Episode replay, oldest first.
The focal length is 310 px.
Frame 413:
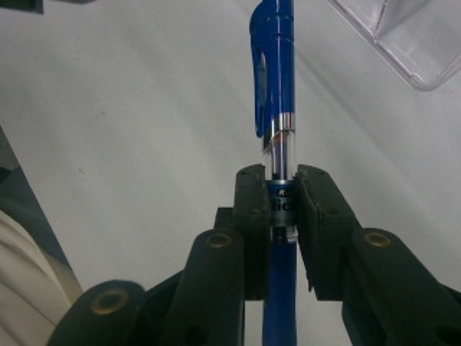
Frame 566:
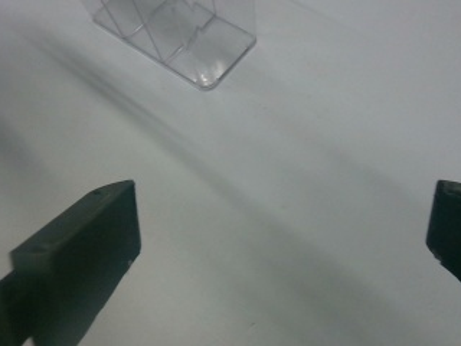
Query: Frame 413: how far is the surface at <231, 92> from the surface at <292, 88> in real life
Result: about 11.0 centimeters
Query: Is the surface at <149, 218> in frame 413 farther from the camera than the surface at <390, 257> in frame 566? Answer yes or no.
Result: yes
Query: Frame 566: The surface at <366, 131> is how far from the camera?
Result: about 19.1 centimeters
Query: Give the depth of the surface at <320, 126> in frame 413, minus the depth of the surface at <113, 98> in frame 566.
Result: -5.1 centimeters
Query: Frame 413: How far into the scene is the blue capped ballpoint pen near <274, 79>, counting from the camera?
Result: about 8.8 centimeters
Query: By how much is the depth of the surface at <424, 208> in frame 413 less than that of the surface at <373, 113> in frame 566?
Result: 3.9 centimeters
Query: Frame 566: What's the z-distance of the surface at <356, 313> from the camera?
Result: about 15.7 centimeters
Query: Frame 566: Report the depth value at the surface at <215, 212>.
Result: about 18.7 centimeters
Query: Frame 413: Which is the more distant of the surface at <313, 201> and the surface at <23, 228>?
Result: the surface at <23, 228>
